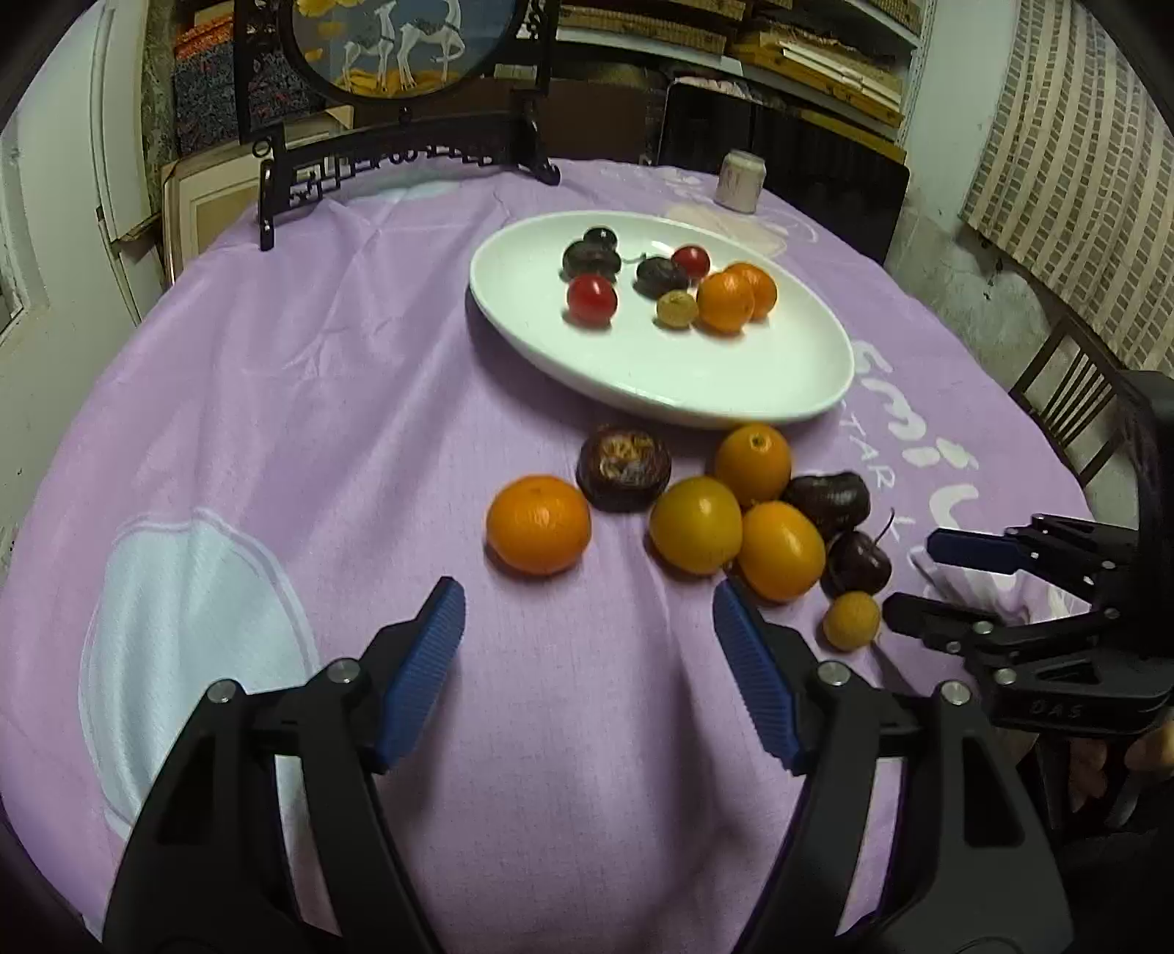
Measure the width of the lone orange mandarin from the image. Roughly 1.5 inches
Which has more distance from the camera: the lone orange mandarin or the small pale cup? The small pale cup
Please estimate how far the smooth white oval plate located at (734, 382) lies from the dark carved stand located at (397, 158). Roughly 19.8 inches
